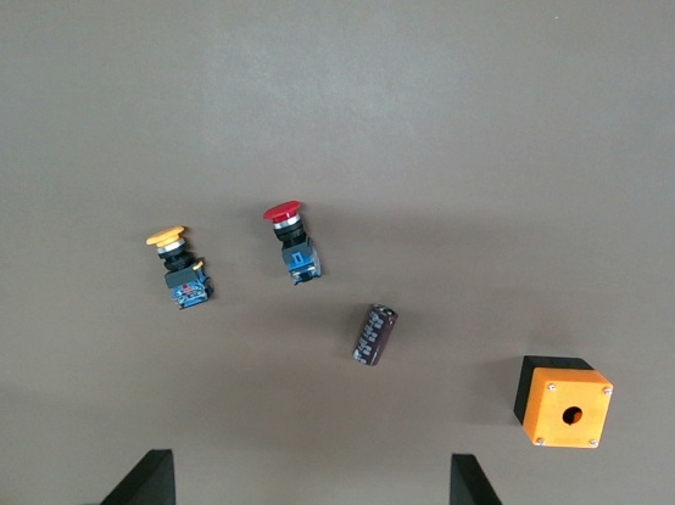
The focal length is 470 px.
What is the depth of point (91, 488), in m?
0.59
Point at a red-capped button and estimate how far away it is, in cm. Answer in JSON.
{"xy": [290, 243], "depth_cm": 47.0}
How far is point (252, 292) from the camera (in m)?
0.51
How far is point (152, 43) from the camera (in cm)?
43.7
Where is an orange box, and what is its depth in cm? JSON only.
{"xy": [562, 404], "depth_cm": 48.7}
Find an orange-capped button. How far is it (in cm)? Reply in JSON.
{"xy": [178, 269], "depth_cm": 47.9}
